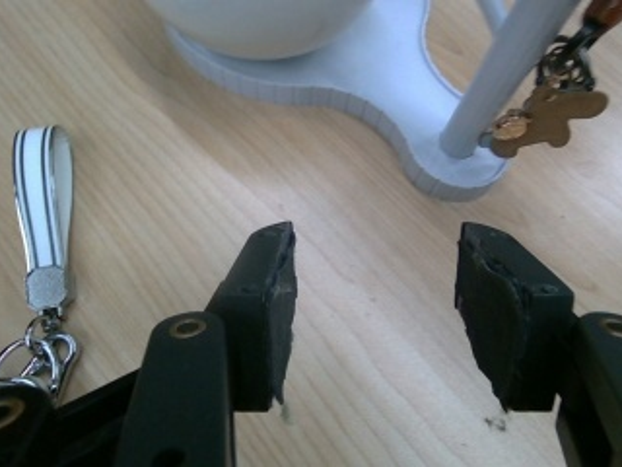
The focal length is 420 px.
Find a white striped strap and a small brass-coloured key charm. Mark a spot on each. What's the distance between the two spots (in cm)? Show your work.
White striped strap: at (41, 154), depth ~ 19.1 cm
Small brass-coloured key charm: at (554, 106), depth ~ 17.7 cm
Gap in the image plane ~ 22.7 cm
Depth gap = 19.1 - 17.7 = 1.4 cm
Straight-line distance = sqrt(gap in the image plane**2 + depth gap**2) = sqrt(22.7**2 + 1.4**2) = 22.7 cm
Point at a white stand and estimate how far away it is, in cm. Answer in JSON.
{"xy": [370, 76], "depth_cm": 23.7}
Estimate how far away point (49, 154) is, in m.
0.192
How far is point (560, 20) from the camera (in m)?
0.146
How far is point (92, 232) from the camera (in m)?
0.200
